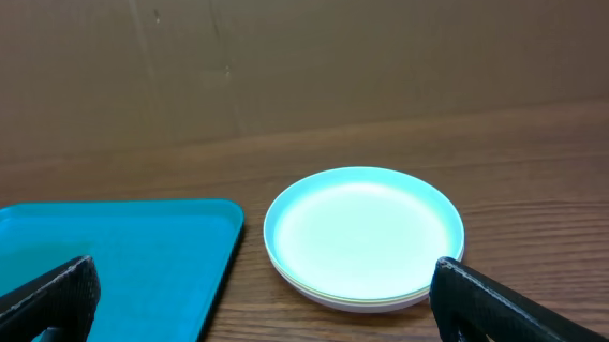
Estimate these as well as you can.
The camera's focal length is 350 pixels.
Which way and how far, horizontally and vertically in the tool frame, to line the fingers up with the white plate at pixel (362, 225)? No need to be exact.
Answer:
Move the gripper 0.10 m right and 0.15 m down.
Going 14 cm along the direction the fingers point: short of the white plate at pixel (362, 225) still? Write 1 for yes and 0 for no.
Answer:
1
